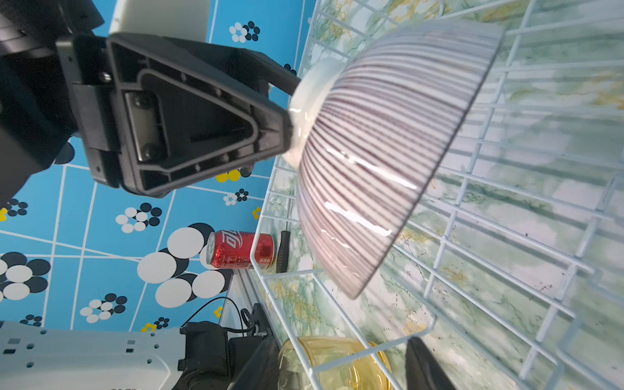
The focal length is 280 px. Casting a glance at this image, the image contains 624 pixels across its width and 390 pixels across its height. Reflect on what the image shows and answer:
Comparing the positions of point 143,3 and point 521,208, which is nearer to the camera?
point 143,3

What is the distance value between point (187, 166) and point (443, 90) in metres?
0.112

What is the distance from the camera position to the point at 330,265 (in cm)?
9.0

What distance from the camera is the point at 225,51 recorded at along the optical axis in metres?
0.167

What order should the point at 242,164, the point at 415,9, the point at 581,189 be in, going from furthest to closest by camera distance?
the point at 415,9, the point at 581,189, the point at 242,164

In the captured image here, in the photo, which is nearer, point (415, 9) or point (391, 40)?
point (391, 40)

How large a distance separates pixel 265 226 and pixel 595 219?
55.4cm

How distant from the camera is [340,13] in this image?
0.483 m

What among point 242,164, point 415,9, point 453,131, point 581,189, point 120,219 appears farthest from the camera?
point 120,219

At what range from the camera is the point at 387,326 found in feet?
0.909

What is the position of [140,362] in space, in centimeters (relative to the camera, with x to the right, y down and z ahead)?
(-21.9, 20.4, 38.6)

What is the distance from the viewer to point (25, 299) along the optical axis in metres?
0.618

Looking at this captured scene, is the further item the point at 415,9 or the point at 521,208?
the point at 415,9

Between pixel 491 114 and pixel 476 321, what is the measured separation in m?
0.154

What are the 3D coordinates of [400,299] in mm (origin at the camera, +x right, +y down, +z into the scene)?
(90, 97, 268)

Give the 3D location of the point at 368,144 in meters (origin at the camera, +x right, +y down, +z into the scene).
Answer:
(0.016, -0.013, 0.075)

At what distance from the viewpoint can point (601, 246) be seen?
14.5cm

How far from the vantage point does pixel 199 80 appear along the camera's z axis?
4.80 inches

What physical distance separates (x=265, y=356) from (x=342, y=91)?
7.8 cm

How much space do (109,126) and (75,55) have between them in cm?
2.8

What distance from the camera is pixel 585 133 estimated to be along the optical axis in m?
0.159

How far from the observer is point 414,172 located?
0.219ft

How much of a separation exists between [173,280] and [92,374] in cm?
37.0
